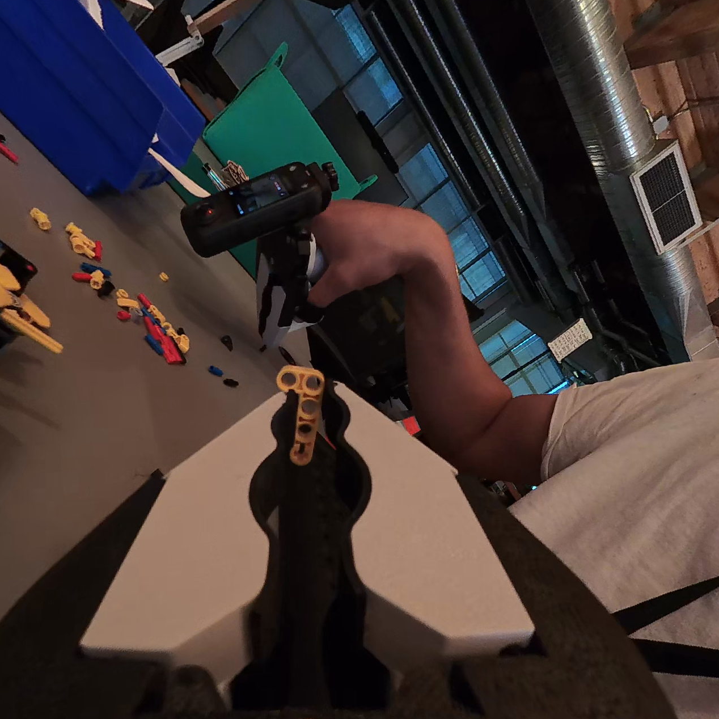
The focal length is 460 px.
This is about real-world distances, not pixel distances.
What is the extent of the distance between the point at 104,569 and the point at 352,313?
131.2cm

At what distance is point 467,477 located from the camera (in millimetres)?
96

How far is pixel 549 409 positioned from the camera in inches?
18.55

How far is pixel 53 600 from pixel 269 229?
355mm

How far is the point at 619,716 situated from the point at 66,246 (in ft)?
1.208

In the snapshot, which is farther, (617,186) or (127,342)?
(617,186)

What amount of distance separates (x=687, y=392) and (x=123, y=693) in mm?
458

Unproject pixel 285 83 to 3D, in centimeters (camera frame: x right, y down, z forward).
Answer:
(-20.3, -68.5, 128.2)

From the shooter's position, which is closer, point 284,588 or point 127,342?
point 284,588

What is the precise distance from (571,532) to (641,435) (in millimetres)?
101

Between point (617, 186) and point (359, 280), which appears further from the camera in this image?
point (617, 186)

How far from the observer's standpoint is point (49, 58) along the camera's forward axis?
35.3 centimetres

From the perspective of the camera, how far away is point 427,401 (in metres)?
0.501

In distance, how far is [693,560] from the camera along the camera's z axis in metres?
0.277

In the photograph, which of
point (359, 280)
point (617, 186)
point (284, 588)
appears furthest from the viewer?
point (617, 186)

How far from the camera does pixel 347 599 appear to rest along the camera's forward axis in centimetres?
26.8

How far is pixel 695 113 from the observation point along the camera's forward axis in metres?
4.089

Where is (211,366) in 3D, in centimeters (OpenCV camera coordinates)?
(-12.5, 0.8, 37.3)

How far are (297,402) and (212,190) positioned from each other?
94.8 centimetres

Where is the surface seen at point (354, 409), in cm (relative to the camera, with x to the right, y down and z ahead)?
(-0.2, 1.4, 11.8)

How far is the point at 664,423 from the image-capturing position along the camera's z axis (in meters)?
0.373

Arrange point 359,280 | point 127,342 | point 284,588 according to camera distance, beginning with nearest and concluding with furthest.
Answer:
point 284,588 < point 127,342 < point 359,280

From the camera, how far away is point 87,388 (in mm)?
230
